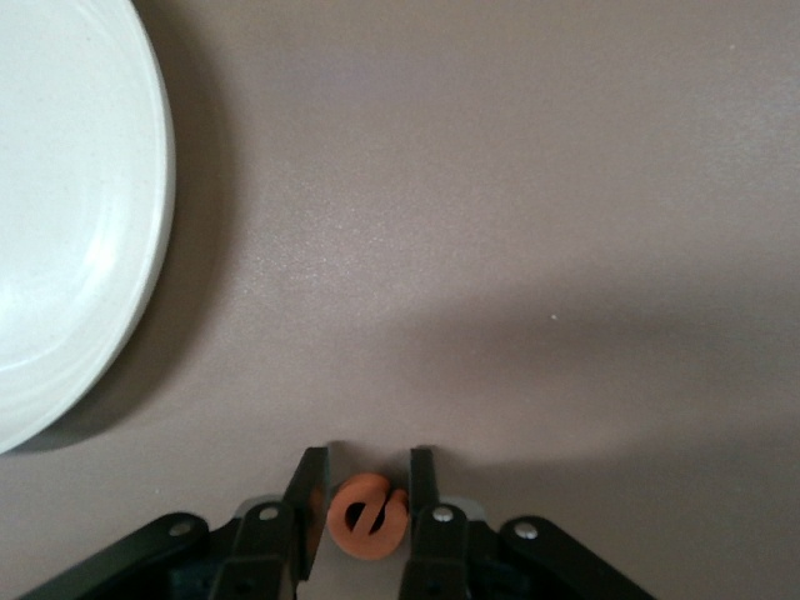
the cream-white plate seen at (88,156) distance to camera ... 0.17m
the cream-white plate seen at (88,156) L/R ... Left
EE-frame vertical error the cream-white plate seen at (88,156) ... Up by 0.11m
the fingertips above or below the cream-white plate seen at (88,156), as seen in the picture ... Below
